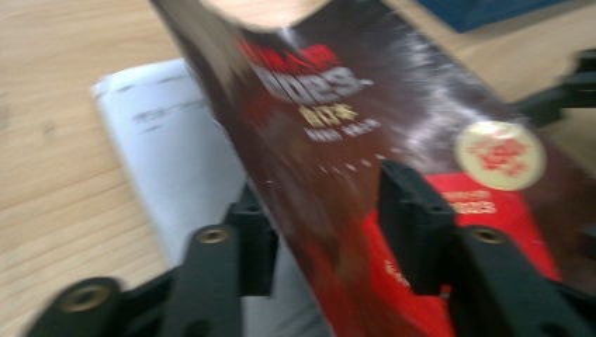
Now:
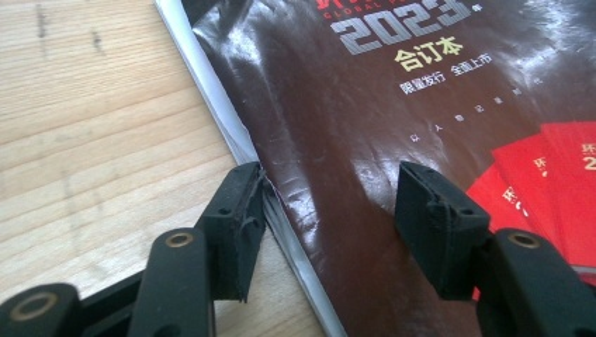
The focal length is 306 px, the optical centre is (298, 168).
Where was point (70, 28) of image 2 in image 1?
[30, 120]
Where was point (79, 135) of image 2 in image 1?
[28, 211]
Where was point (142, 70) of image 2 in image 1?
[88, 153]
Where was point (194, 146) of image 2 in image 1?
[126, 215]
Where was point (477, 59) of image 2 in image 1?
[368, 125]
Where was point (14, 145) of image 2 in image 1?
out of view
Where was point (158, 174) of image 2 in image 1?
[93, 241]
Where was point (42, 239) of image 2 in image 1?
out of view
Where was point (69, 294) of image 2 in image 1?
on the gripper
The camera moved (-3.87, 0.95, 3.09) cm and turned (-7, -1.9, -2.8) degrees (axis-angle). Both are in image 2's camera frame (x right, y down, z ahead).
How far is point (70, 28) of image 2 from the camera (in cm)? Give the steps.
Same point in image 1: (30, 120)
Lens distortion: small
Corrected for the turn = (30, 120) rotated by (7, 1.9, 2.8) degrees = (44, 70)
Shift in y = 70 - 28 = 42 px
Pixels from centre = 70 - 168 = -98 px
Depth = (focal length · move down - pixels from centre · move ahead) / shift = (306 · 0.95 - (-98) · 3.09) / 42 = (290.7 - (-302.82)) / 42 = 593.52 / 42 = 14.1 cm
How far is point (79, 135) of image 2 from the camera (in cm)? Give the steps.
Same point in image 1: (28, 211)
Lens distortion: small
Corrected for the turn = (28, 211) rotated by (7, 1.9, 2.8) degrees = (46, 160)
Shift in x = 46 - 79 = -33 px
Pixels from centre = 46 - 298 = -252 px
Depth = (focal length · move right - pixels from centre · move ahead) / shift = (306 · (-3.87) - (-252) · 3.09) / (-33) = (-1184.22 - (-778.68)) / (-33) = -405.54 / (-33) = 12.3 cm
